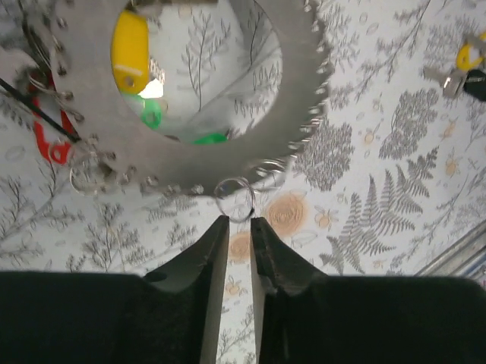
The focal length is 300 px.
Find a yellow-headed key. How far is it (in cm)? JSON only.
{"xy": [130, 37], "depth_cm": 14.8}
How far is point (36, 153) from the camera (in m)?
0.165
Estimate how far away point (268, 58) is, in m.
0.194
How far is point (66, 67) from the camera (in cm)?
13.5
